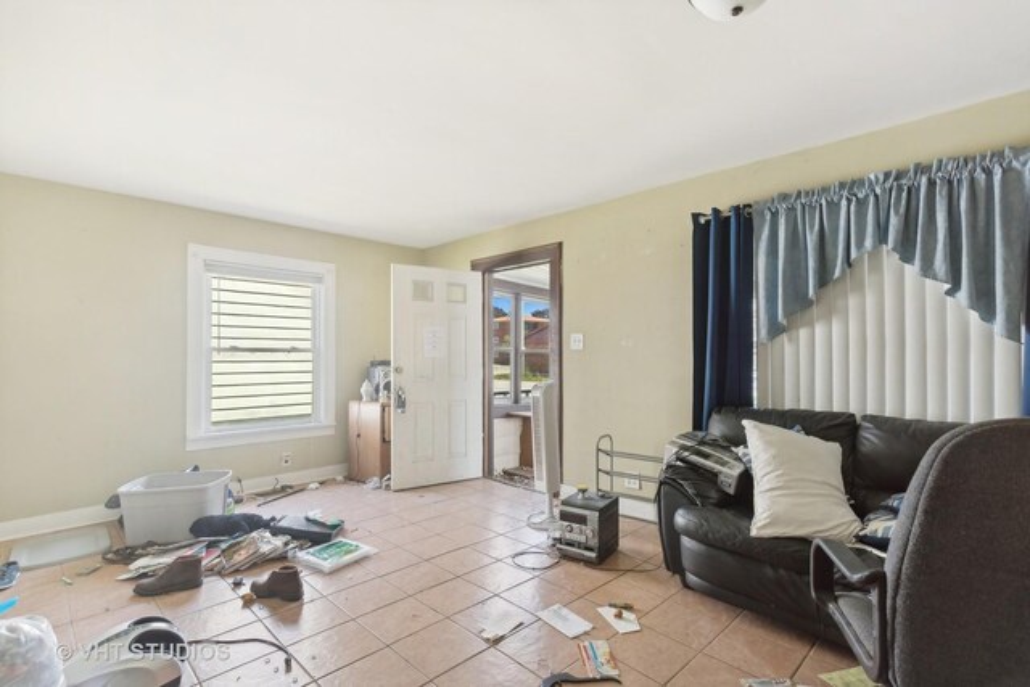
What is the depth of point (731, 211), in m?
3.21
